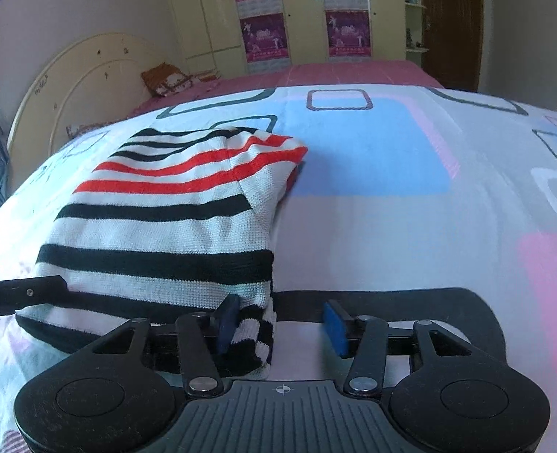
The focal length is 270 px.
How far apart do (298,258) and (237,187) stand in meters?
0.061

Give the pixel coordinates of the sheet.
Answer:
[393, 212]

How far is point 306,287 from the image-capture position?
0.163 metres

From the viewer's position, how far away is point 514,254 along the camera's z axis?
0.148 m

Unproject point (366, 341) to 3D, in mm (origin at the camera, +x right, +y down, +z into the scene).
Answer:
(27, 35, 75)

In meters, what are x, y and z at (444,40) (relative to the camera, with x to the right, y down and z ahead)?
(1.804, -2.089, 2.052)

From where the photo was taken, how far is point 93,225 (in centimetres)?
16.5

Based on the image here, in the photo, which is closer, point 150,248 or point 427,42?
point 150,248

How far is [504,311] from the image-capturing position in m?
0.121

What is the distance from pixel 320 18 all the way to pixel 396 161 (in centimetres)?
235.5

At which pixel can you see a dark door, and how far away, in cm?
(451,34), 197.3 cm

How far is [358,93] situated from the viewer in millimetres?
418

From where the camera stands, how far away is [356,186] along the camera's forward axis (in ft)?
0.750

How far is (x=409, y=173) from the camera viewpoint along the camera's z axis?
234mm

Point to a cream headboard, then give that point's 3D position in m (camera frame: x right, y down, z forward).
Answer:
[75,93], at (-1.000, -0.666, 0.937)

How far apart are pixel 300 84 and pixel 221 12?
1426 mm

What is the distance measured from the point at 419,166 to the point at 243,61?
7.994 feet

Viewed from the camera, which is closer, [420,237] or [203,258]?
[203,258]

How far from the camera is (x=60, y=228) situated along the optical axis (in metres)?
0.165

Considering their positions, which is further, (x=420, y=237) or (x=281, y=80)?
(x=281, y=80)
